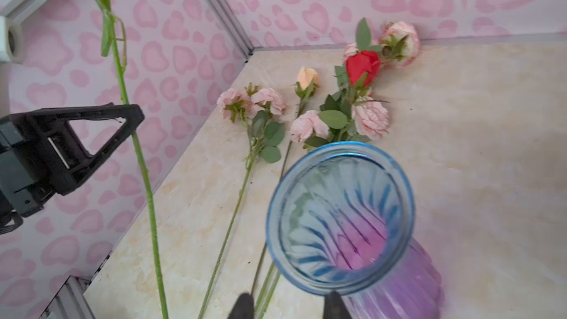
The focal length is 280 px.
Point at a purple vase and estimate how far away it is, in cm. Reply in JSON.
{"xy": [340, 218], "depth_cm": 22.5}
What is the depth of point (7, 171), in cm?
19.6
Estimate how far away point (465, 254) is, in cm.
32.0
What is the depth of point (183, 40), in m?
0.754
